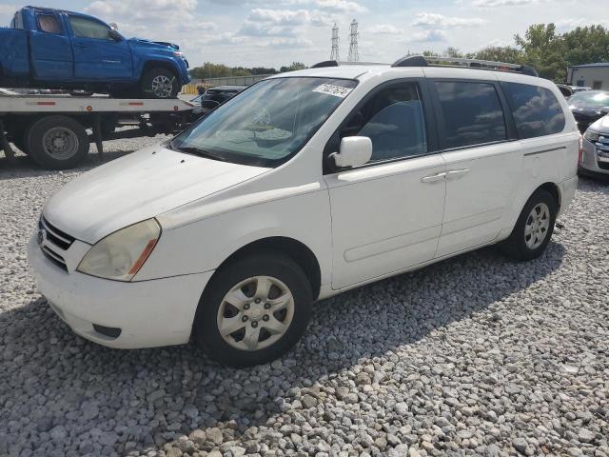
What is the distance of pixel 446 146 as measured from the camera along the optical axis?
12.2ft

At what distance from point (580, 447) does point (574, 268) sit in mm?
2652

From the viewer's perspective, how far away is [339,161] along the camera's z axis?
298cm

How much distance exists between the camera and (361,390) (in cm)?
282

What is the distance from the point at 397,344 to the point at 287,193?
4.27 ft

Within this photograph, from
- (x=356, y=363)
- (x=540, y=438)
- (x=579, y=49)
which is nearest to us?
(x=540, y=438)

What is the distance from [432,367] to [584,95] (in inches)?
483

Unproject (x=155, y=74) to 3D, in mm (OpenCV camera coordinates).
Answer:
(-3285, -3390, 10758)

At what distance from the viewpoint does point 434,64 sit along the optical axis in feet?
13.3

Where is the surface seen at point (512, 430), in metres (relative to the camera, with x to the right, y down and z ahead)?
(1.08, 1.05, 2.54)

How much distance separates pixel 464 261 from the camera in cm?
475

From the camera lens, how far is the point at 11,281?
4.10 metres

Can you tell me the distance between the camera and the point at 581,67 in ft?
161

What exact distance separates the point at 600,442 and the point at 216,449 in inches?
76.4

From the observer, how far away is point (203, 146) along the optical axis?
3420 millimetres

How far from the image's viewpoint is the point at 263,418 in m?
2.57

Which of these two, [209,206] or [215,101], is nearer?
[209,206]

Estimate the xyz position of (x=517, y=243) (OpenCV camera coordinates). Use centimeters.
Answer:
(200, 14, 459)

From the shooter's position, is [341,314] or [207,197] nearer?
[207,197]

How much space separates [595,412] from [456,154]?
194cm

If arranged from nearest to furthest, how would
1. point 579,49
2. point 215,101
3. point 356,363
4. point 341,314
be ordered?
point 356,363 → point 341,314 → point 215,101 → point 579,49

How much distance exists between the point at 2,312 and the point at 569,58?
8130 cm
